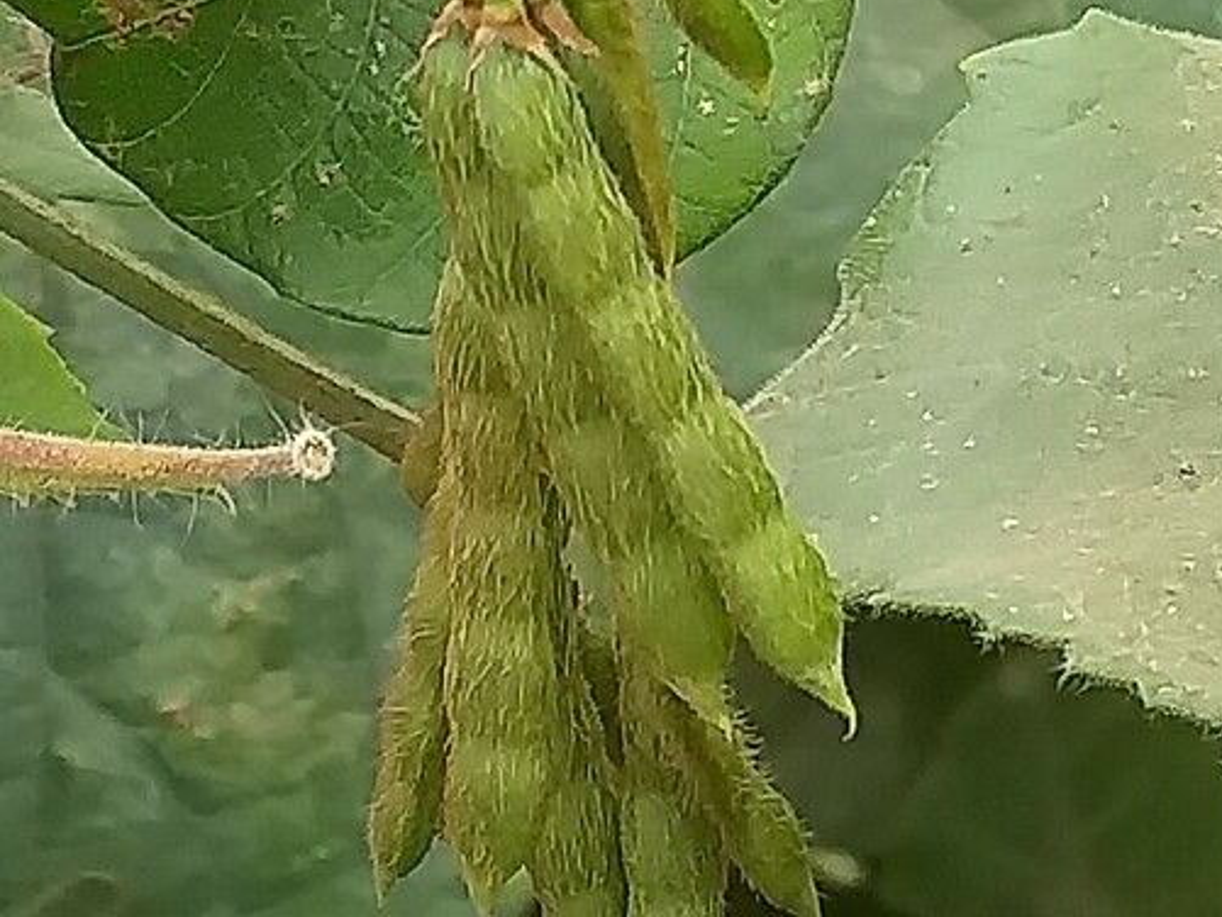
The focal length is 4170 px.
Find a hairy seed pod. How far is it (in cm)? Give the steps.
Location: (642, 359)
Edges: (462, 57), (852, 720)
Size in the image = sqrt((852 - 462)**2 + (720 - 57)**2) = 769 px
Actual size ~ 4.1 cm
Distance = focal length * actual size / size in the image = 4170 * 4.1 / 769 = 22.2 cm
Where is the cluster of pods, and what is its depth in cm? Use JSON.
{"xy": [584, 540], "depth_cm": 22.8}
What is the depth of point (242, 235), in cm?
29.9
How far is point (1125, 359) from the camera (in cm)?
26.6
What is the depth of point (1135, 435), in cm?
26.1
